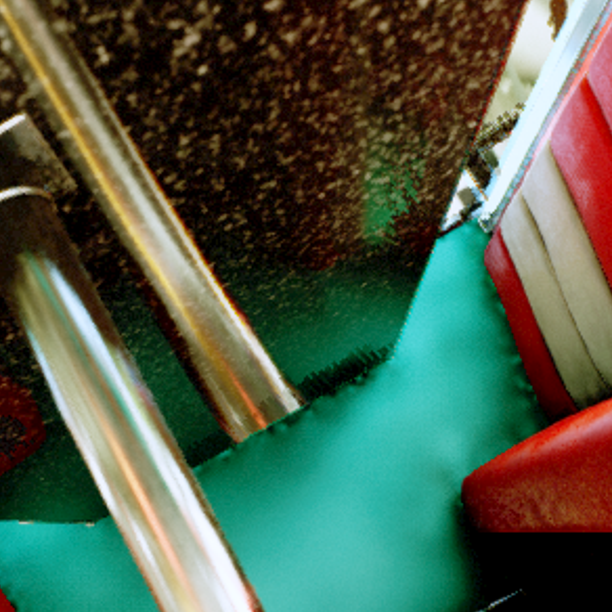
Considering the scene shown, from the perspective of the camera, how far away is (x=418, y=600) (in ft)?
5.87

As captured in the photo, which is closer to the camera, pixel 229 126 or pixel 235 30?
pixel 235 30

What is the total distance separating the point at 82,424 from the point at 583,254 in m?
1.28

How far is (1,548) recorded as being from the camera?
1.86 m

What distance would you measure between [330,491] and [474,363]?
0.56 m

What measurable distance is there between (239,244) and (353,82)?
23 centimetres

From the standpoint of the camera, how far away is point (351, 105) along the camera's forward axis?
0.73 m

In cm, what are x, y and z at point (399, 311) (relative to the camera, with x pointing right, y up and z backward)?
(20, -2, -156)

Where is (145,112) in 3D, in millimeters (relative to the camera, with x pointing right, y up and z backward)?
(-128, 146, -561)

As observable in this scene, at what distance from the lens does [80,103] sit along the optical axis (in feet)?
1.69

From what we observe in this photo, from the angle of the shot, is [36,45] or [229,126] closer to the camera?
[36,45]

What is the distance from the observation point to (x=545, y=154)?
1.55m

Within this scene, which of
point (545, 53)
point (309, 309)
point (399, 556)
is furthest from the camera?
point (545, 53)

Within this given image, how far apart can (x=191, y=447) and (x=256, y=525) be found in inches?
14.8

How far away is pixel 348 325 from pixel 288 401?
424 millimetres

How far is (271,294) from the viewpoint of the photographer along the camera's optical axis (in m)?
1.05

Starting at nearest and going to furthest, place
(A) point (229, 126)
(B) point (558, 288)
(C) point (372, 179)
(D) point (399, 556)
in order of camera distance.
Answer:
(A) point (229, 126) → (C) point (372, 179) → (B) point (558, 288) → (D) point (399, 556)

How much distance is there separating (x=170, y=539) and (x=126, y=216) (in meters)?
0.36

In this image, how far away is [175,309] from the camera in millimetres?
899

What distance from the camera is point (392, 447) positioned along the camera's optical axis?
194 centimetres

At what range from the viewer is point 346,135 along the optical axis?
0.77 meters

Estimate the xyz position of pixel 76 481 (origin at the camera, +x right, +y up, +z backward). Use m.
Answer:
(-0.50, -0.38, -1.37)

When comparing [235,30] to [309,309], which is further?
[309,309]
